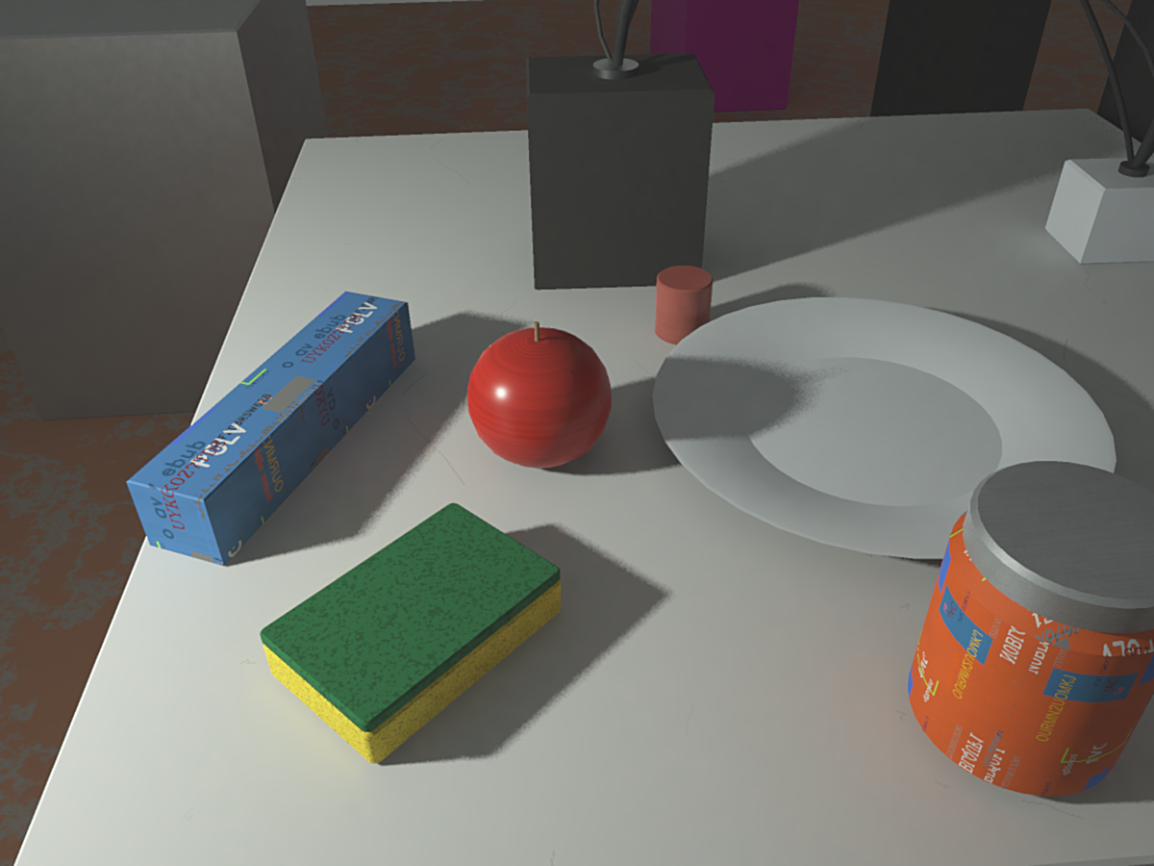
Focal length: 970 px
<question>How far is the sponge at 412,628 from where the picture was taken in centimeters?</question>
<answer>39 centimetres.</answer>
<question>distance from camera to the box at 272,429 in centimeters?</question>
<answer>47 centimetres.</answer>
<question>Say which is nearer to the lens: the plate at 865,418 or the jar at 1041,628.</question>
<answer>The jar.</answer>
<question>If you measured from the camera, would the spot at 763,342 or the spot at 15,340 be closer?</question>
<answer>The spot at 763,342.</answer>
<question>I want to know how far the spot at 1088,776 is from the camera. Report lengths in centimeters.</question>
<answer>34 centimetres.</answer>
